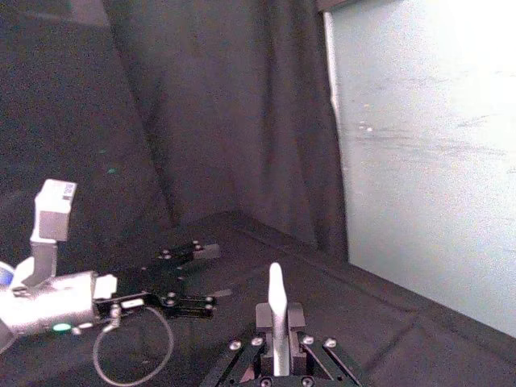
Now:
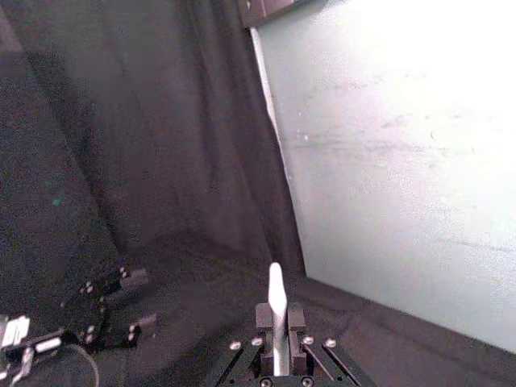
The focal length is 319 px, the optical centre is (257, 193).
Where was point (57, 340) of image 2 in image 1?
[140, 301]
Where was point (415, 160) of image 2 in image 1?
[491, 164]
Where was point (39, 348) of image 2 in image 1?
[124, 305]
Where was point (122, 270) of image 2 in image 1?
[196, 243]
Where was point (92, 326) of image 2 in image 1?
[173, 293]
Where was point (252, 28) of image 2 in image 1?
[326, 12]
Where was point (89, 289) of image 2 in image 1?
[167, 257]
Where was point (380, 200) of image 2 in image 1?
[444, 201]
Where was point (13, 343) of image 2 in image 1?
[103, 297]
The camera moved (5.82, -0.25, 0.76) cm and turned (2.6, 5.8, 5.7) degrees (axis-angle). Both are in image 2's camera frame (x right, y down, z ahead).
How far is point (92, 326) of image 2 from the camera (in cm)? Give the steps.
Same point in image 1: (173, 293)
Lens distortion: small
Corrected for the turn = (173, 293) rotated by (-2.6, -5.8, -5.7) degrees = (148, 323)
Disparity in x = 148 - 92 = 56 px
Pixels from centre = 148 - 257 = -109 px
Depth = (focal length * move right - pixels from centre * move ahead) / disparity = (319 * 5.82 - (-109) * 0.76) / 56 = (1856.58 - (-82.84)) / 56 = 1939.42 / 56 = 34.6 cm
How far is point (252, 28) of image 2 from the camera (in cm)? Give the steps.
Same point in image 1: (326, 12)
Lens distortion: small
Corrected for the turn = (326, 12) rotated by (-2.6, -5.8, -5.7) degrees = (275, 29)
Disparity in x = 275 - 252 = 23 px
Pixels from centre = 275 - 257 = 18 px
Depth = (focal length * move right - pixels from centre * move ahead) / disparity = (319 * 5.82 - 18 * 0.76) / 23 = (1856.58 - 13.68) / 23 = 1842.9 / 23 = 80.1 cm
